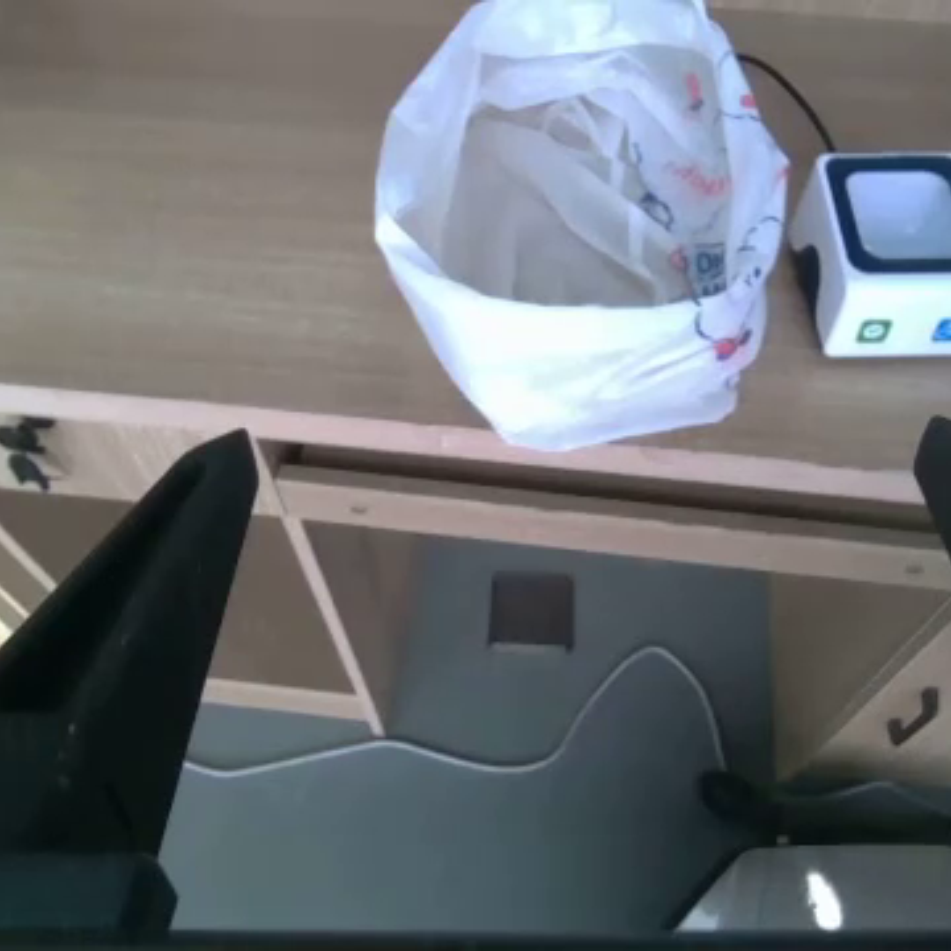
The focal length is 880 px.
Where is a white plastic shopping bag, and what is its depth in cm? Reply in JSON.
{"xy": [582, 225], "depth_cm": 55.7}
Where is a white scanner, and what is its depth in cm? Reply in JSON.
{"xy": [904, 244], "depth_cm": 48.3}
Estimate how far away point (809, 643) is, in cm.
96.7
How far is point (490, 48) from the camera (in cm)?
55.7
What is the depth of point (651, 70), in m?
0.579
